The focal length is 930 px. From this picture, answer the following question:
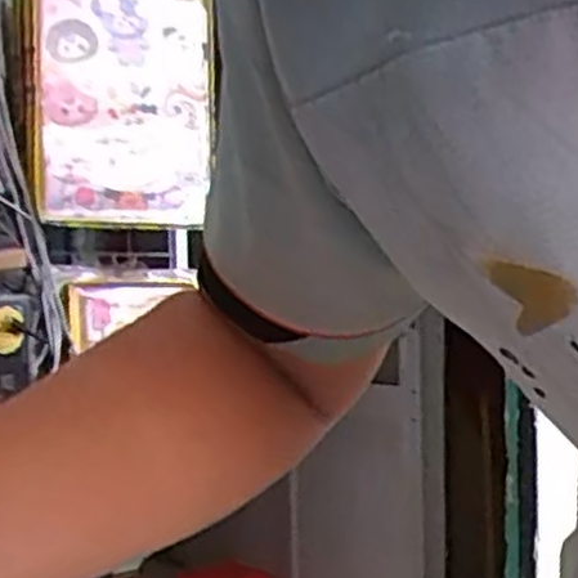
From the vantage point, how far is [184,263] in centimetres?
115.2

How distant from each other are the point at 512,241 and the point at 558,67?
0.143ft

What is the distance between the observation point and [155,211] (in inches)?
40.09

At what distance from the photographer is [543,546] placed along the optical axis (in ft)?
4.669

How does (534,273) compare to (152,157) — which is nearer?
(534,273)

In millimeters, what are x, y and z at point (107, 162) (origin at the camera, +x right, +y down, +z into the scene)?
(-192, -133, 1013)

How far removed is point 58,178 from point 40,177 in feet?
0.075

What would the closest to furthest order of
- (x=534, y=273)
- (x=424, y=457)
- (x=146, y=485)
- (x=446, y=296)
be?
(x=534, y=273)
(x=446, y=296)
(x=146, y=485)
(x=424, y=457)

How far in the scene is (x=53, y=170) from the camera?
3.246ft

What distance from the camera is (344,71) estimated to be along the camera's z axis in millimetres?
260

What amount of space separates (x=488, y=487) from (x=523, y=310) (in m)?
2.244

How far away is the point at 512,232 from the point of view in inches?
9.34

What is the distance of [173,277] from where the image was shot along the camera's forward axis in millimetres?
1137

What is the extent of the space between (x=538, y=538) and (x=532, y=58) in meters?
1.315

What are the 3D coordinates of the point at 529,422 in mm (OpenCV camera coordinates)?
(375, 208, 1426)

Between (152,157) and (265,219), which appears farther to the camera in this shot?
(152,157)

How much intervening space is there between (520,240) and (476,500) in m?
2.236

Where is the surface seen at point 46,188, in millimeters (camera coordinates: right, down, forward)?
(-248, -102, 983)

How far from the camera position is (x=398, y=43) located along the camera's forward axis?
0.244 m

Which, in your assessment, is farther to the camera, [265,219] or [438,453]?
[438,453]

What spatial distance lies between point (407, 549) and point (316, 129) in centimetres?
210.8

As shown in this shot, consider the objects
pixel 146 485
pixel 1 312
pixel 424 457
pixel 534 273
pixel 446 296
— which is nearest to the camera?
pixel 534 273

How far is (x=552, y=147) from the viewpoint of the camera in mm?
228
